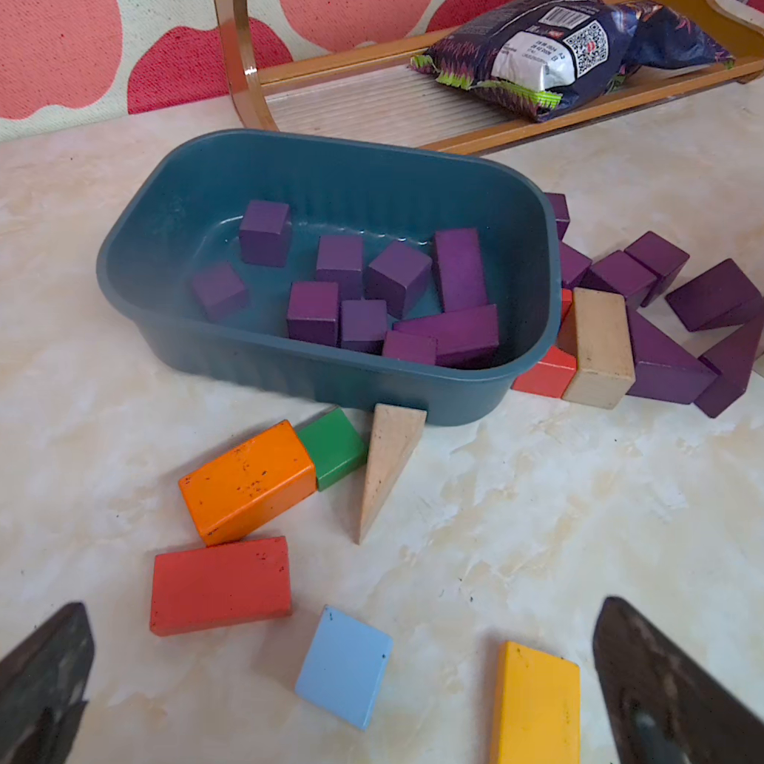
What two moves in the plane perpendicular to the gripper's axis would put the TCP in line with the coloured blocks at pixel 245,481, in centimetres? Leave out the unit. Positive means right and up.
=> (-4.2, -7.0)
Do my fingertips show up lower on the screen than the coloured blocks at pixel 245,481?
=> yes
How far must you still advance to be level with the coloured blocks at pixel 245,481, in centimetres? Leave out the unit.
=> 11.6
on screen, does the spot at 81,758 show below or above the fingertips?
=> below
